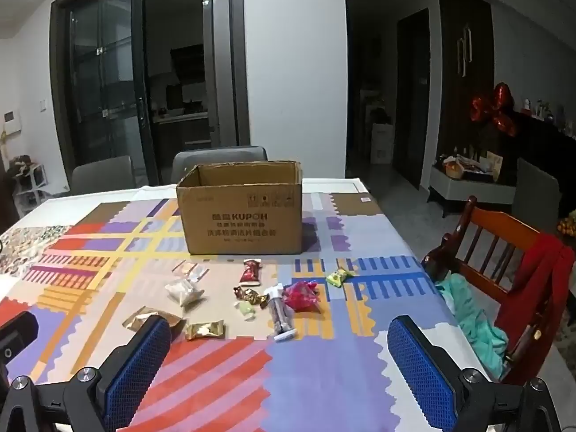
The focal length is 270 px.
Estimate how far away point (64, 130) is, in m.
1.53
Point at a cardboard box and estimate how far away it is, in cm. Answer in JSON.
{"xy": [234, 208], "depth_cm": 48.3}
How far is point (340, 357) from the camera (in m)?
0.33
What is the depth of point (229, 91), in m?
1.53
